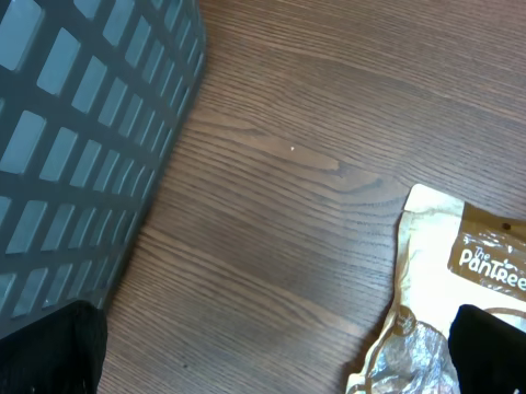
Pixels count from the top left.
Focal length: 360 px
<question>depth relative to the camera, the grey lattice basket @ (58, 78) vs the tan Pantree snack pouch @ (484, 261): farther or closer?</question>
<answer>closer</answer>
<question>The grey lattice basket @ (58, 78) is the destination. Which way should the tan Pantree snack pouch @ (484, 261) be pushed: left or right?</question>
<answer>left</answer>
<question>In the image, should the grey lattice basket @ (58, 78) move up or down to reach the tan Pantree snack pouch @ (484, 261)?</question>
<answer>down</answer>
